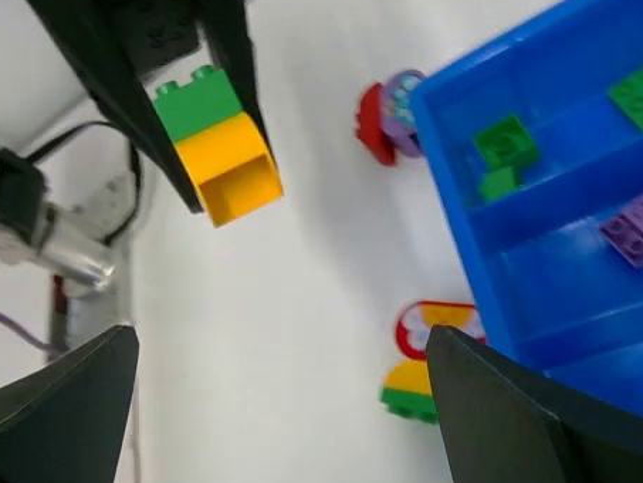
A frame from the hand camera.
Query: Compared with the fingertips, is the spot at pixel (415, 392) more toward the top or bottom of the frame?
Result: The spot at pixel (415, 392) is nearer the bottom of the frame than the fingertips.
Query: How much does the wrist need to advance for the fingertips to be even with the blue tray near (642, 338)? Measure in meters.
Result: Around 0.077 meters to go.
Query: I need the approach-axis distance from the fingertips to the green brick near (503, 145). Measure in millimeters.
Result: I'd say 220 millimeters.
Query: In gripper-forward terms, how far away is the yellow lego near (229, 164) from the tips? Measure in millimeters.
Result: 87 millimeters ahead.
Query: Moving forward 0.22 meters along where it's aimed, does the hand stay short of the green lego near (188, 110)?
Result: No.
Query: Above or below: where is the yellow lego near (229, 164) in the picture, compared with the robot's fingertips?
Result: The yellow lego near (229, 164) appears above the robot's fingertips in the picture.
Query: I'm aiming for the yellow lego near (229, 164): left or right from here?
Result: Should be left.
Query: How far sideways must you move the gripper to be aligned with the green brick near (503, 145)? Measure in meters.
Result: Roughly 0.147 meters to the right.
